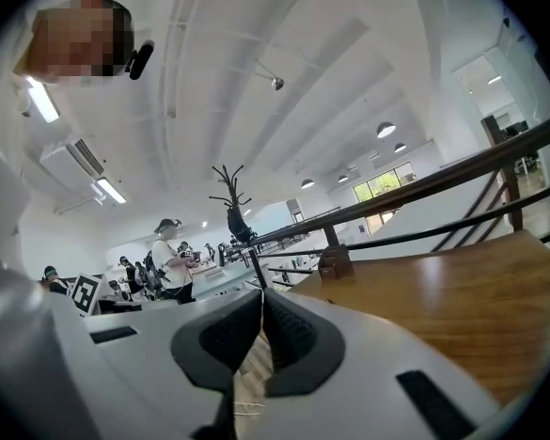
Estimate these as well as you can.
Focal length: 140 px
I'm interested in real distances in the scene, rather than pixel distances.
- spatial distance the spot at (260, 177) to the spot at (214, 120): 3.24 meters.
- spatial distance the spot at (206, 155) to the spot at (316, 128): 3.49 meters.
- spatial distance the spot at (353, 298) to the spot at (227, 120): 3.61 meters.
